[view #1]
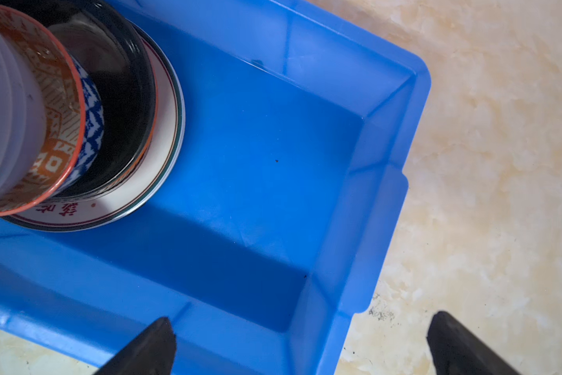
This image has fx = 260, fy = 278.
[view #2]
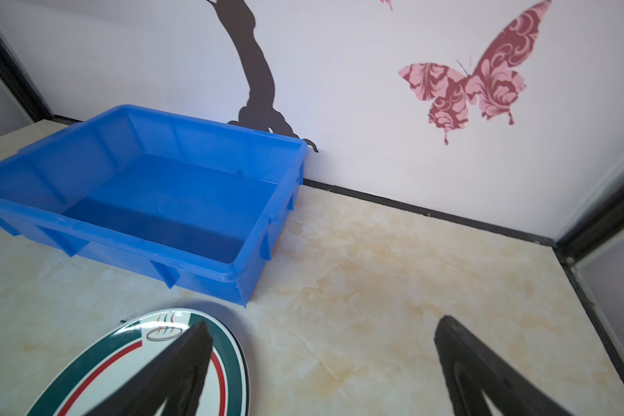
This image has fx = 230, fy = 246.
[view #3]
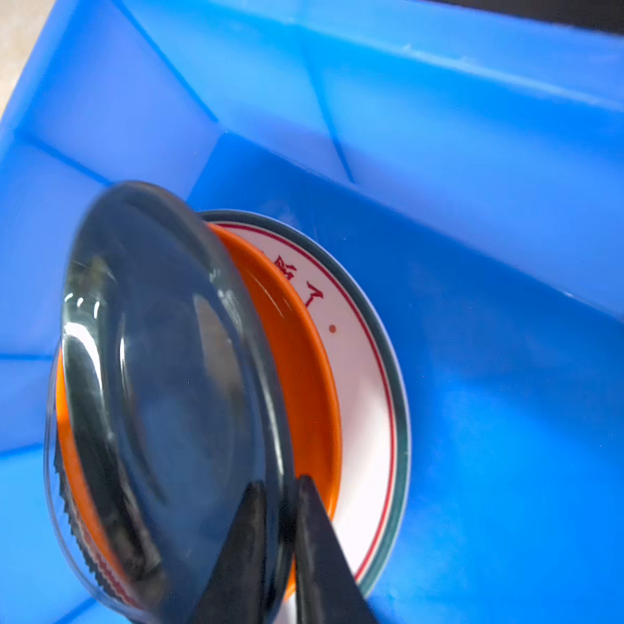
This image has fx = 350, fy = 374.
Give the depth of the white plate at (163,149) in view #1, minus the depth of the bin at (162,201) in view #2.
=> -174 mm
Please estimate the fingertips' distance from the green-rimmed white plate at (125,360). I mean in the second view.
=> 271 mm
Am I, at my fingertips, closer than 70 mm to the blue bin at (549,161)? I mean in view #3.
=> Nope
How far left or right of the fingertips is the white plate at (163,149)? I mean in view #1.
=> Left by 116 mm
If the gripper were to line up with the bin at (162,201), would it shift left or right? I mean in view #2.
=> Left
